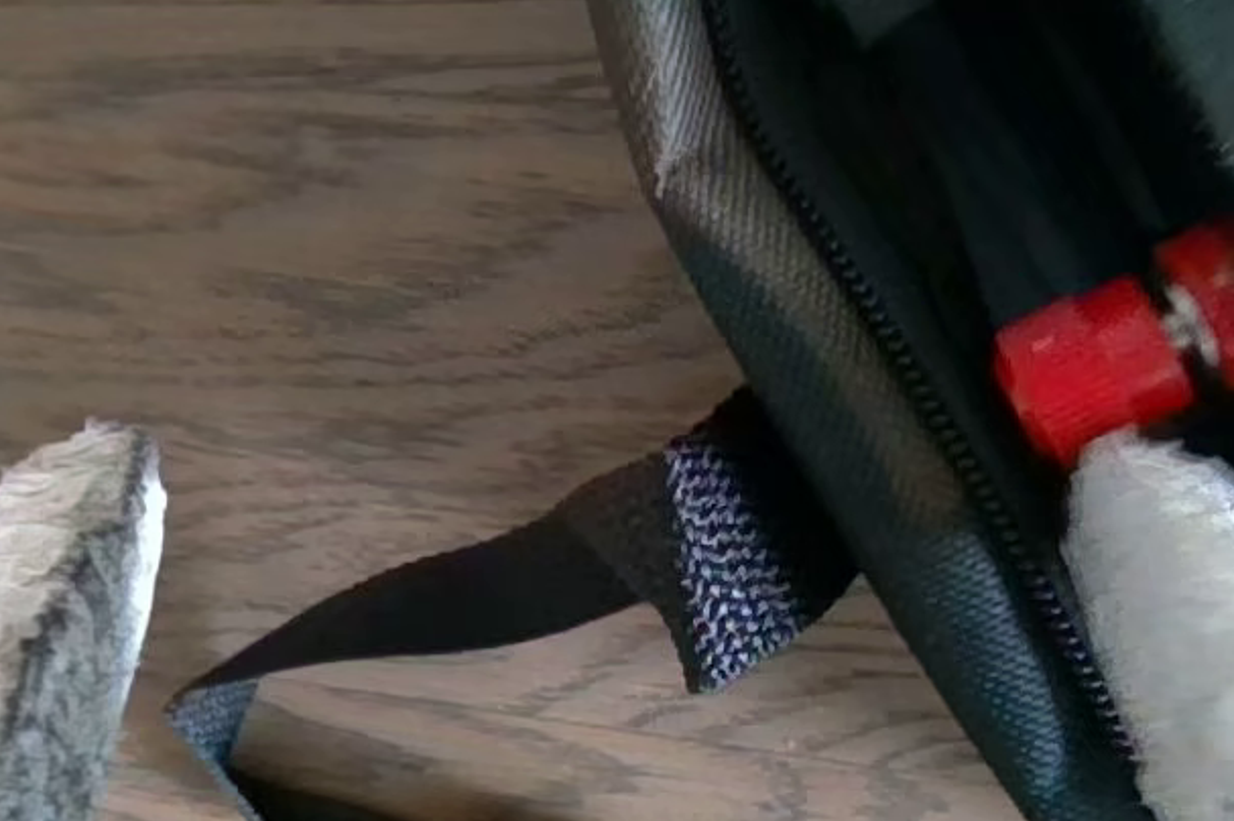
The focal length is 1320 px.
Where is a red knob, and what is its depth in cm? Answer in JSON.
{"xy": [1090, 368], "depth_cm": 10.9}
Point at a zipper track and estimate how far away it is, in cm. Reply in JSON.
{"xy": [928, 403], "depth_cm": 12.2}
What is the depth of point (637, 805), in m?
0.285
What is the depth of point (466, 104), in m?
0.255
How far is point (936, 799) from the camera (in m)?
0.268
